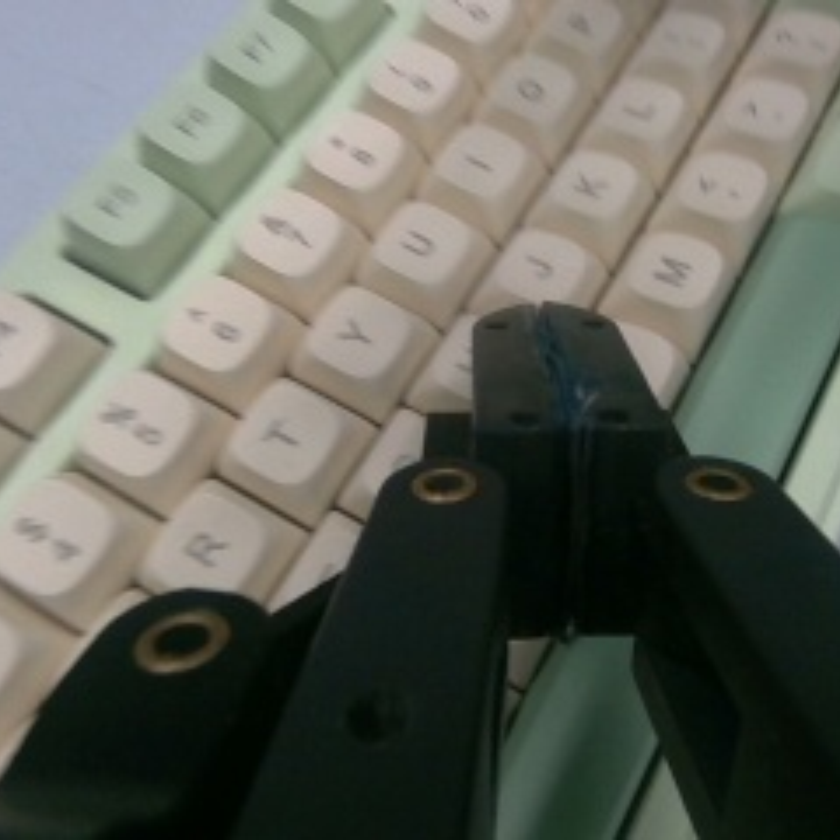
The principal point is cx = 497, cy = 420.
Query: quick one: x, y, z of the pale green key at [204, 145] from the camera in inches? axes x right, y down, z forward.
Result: [-1.9, -1.8, 5.0]
